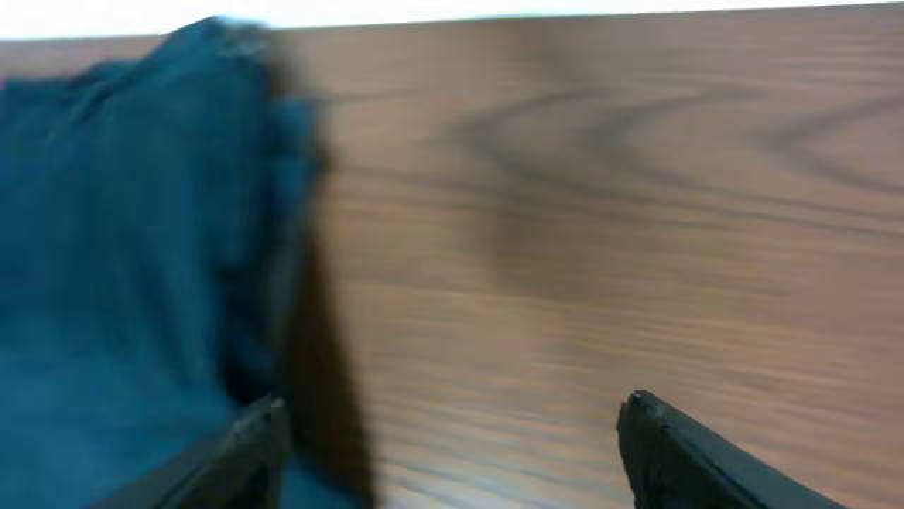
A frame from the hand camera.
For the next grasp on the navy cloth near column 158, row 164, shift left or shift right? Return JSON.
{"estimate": "left"}
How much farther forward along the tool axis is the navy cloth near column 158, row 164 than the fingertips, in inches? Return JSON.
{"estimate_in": 7.6}
